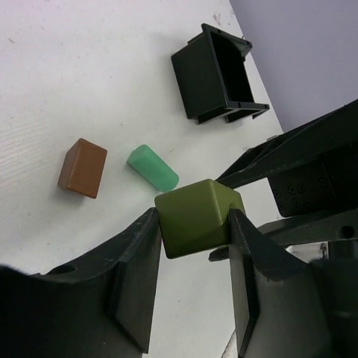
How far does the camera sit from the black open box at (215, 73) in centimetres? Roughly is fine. 40
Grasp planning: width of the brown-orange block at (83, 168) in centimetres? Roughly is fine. 4
